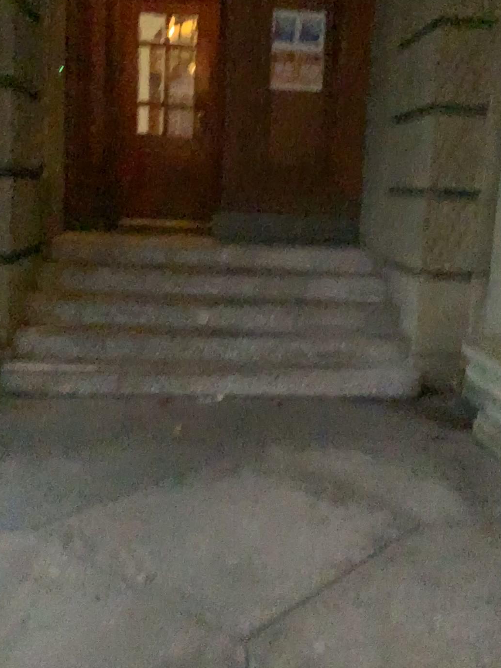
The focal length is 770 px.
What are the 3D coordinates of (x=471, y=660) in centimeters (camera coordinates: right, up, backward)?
(58, -85, -206)

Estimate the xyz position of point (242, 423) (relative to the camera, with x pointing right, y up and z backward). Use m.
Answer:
(-0.04, -0.45, -3.89)

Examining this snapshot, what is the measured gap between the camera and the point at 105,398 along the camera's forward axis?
13.8ft

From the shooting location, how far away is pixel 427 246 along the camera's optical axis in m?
4.77

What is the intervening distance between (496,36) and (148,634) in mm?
3898

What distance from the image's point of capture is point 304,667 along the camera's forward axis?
201cm

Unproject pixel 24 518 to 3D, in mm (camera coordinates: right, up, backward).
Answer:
(-792, -646, -2791)

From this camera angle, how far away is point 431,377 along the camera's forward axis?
15.7 feet

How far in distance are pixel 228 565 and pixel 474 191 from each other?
119 inches

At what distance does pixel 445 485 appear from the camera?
319 cm

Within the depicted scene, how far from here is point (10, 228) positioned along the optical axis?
4506 mm

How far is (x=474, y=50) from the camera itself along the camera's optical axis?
4.48 metres

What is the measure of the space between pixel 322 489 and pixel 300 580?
0.72 meters

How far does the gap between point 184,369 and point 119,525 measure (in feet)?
6.18

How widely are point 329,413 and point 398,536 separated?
56.8 inches

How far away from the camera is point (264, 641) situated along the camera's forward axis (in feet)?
6.90

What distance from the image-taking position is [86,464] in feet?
10.8
